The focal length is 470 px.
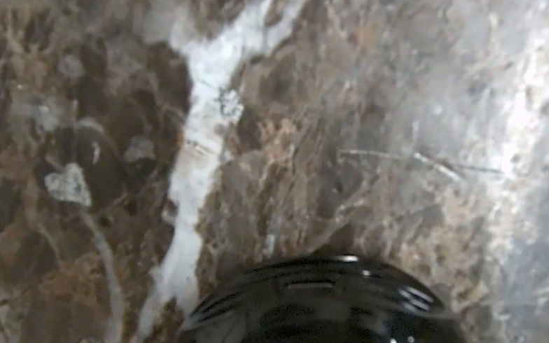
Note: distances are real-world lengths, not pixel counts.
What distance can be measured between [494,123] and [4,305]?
0.114 m

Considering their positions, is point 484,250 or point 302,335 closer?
point 302,335

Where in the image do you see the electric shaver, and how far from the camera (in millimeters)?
[321, 334], 75 millimeters

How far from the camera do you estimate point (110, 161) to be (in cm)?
10.0

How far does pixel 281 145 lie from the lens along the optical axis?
96 millimetres

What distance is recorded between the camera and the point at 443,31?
0.088m

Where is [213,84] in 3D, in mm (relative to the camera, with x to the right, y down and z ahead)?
(-12, -16, 95)

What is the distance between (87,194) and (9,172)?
1.8 centimetres

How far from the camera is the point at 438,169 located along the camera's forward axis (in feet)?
0.307

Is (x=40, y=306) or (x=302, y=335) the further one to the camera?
(x=40, y=306)

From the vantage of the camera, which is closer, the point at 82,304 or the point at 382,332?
the point at 382,332

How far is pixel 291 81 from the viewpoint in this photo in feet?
0.305

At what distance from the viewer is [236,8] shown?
0.091 meters

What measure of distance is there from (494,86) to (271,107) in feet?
0.141

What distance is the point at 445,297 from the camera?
0.099 meters

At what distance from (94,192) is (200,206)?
0.077 feet

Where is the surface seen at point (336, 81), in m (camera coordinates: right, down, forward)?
(0.012, -0.016, 0.092)

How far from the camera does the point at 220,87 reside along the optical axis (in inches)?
3.73
